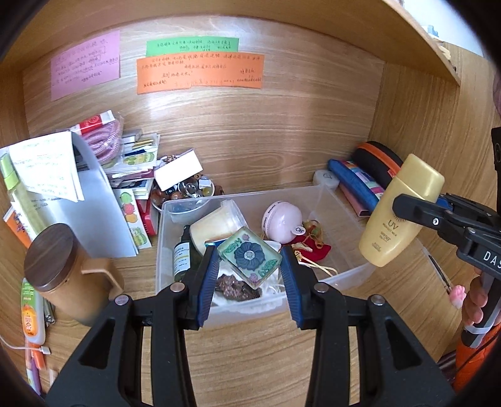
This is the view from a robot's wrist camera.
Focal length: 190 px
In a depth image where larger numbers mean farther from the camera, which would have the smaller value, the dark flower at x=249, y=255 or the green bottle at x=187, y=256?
the dark flower
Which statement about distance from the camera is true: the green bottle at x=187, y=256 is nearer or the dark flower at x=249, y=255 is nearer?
the dark flower is nearer
